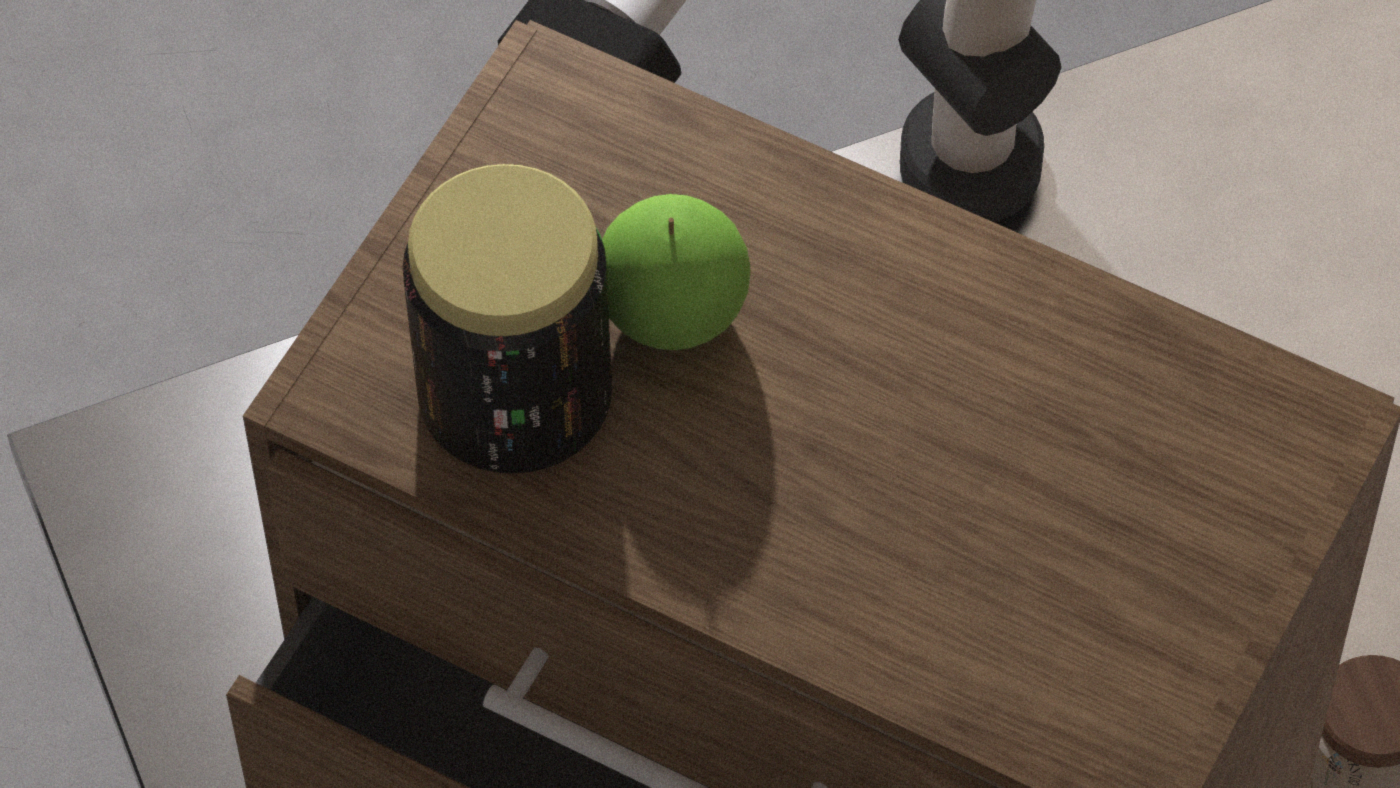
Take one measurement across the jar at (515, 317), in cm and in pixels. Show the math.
Real size ≈ 8.7 cm
Edge pixels: (409, 329), (608, 307)
Apparent size = √((608 − 409)² + (329 − 307)²) = 200 px
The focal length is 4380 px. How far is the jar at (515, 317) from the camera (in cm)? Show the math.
Depth = focal length × real size ÷ apparent size = 4380 × 8.7 ÷ 200 = 190.5 cm
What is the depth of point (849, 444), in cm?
197.0
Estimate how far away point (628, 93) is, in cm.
207.2
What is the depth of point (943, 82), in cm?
269.0
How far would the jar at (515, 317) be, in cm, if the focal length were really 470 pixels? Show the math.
Depth = focal length × real size ÷ apparent size = 470 × 8.7 ÷ 200 = 20.4 cm
